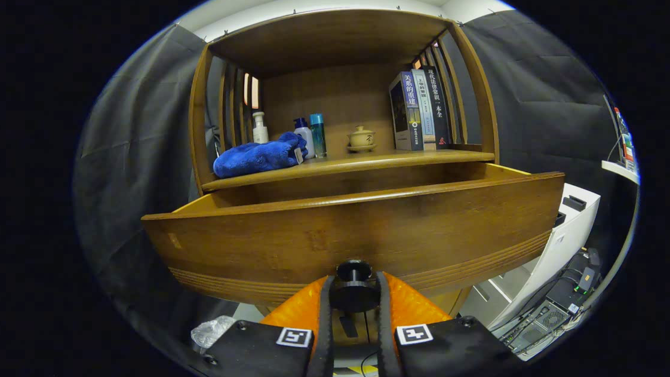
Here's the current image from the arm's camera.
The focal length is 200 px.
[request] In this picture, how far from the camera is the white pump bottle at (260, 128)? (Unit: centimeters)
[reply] About 54.4 cm
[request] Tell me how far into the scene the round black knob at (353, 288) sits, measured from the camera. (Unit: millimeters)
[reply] About 103 mm
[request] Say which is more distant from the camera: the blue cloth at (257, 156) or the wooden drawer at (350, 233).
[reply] The blue cloth
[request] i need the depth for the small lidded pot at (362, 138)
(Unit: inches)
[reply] About 21.5 in
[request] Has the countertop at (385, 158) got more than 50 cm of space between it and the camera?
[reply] No
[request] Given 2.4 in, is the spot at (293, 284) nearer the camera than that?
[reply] No
